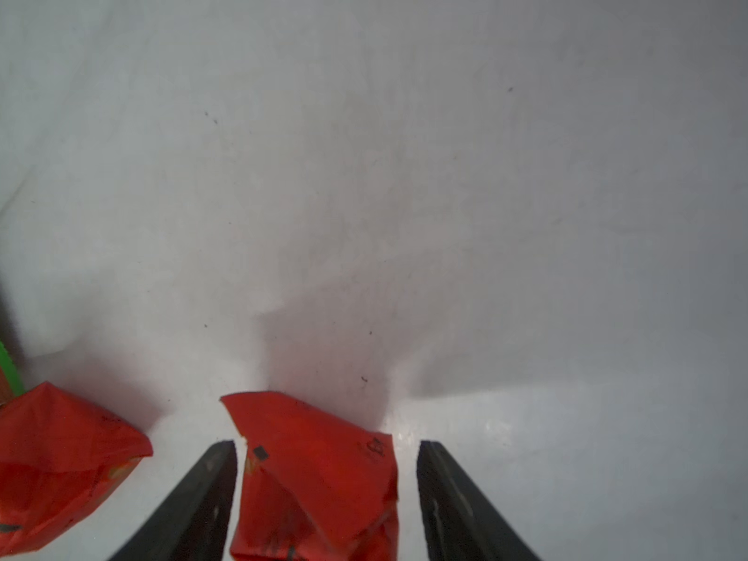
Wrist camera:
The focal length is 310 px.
Prompt: how far is the hand from the red tea bag at (317,480) at the finger tips
Roughly is fine. Spell it out.
Response: two centimetres

